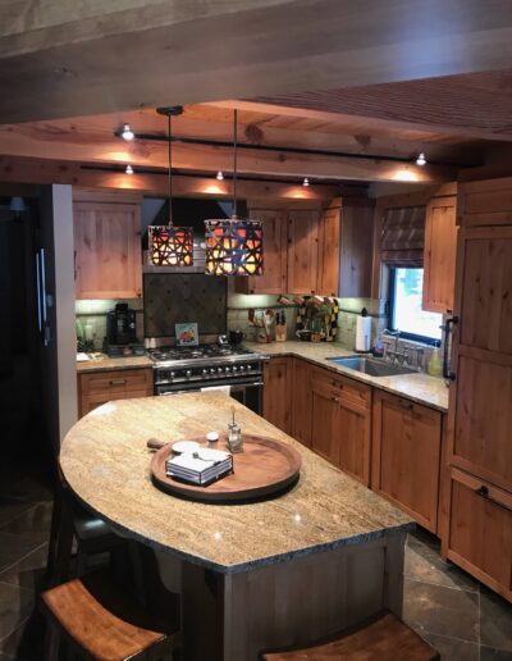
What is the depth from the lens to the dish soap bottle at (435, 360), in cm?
436.3
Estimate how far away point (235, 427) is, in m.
2.807
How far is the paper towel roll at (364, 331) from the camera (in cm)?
516.4
